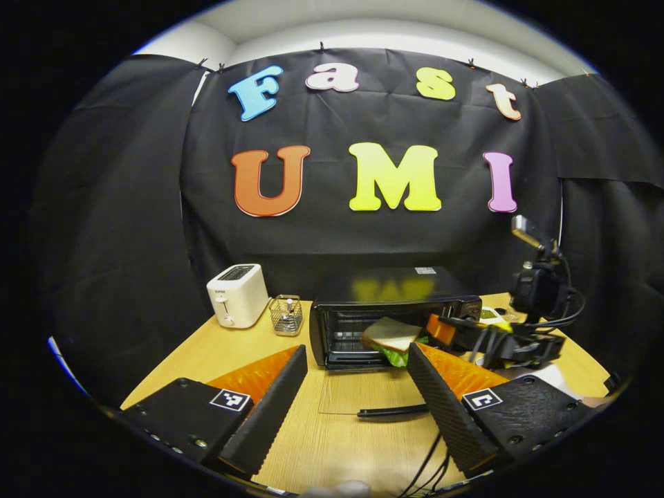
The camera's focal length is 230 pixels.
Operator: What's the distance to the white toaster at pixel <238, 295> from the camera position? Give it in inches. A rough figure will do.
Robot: 21 in.
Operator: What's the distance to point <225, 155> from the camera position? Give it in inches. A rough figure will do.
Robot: 28 in.
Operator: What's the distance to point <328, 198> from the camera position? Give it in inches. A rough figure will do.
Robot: 29 in.
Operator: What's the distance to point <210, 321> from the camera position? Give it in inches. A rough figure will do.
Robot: 23 in.
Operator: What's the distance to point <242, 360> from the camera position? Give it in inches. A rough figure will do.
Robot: 17 in.
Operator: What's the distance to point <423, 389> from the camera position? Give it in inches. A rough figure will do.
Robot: 4 in.
